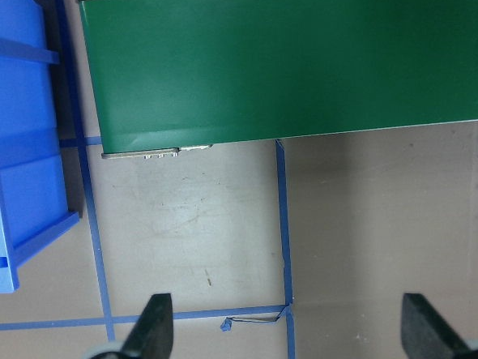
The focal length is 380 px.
> Q: how far are the fingertips from the blue bin at (x=35, y=217)?
About 340 millimetres.
